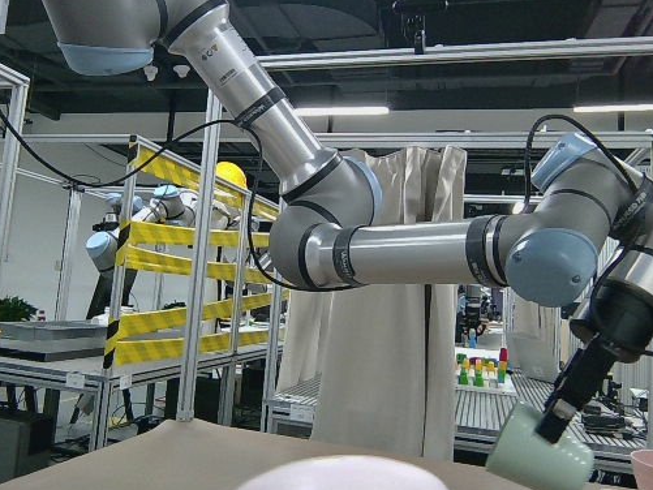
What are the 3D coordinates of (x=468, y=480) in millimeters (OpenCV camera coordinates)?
(272, 452, 1196)

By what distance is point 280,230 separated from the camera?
0.826 m

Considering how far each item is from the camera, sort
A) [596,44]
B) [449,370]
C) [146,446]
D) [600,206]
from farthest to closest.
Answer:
[449,370], [596,44], [146,446], [600,206]

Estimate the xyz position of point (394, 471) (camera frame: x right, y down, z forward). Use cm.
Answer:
(1.6, 5.3, 14.4)

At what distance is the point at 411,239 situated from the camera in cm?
68.8

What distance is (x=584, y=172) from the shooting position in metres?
0.666

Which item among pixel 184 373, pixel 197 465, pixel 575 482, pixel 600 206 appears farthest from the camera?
pixel 184 373

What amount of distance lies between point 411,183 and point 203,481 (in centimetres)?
120.9

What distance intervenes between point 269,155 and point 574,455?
1.709ft

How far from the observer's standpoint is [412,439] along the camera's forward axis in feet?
5.999

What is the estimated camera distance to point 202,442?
1284mm

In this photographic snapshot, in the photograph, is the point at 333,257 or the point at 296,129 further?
the point at 296,129

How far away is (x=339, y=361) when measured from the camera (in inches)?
76.77

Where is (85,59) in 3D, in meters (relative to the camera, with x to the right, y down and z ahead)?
(-0.309, -0.238, 0.749)

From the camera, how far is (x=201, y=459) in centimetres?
116.2

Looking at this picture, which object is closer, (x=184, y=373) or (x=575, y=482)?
(x=575, y=482)

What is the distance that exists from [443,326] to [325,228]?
1.154 m

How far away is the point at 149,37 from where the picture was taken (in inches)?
30.24

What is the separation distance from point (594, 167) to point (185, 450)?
3.065 ft

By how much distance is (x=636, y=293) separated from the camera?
2.064 ft

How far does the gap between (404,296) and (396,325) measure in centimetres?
9.4

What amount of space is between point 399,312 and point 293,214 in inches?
45.87
